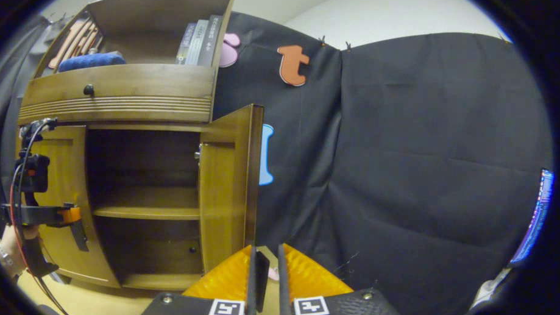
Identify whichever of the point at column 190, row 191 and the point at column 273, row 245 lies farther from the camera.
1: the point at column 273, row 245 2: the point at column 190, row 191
1
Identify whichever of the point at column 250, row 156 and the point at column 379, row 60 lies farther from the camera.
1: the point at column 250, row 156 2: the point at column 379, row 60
2
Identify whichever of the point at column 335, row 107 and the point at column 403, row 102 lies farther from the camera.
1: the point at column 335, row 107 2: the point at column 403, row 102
1
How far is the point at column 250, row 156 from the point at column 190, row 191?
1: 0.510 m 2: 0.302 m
1
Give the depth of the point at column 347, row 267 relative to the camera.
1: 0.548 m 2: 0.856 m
2
